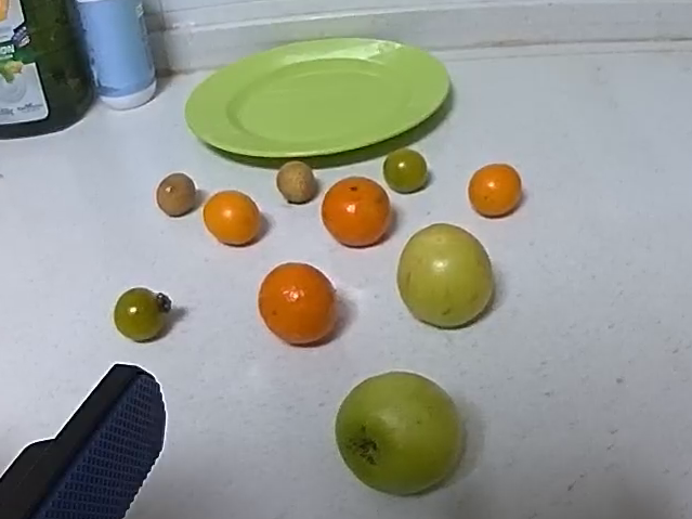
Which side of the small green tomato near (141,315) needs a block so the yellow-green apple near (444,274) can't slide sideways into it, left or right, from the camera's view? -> right
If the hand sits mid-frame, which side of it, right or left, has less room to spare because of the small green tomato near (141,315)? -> left
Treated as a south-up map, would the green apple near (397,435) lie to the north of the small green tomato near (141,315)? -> yes
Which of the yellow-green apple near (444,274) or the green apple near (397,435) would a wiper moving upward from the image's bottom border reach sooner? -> the green apple
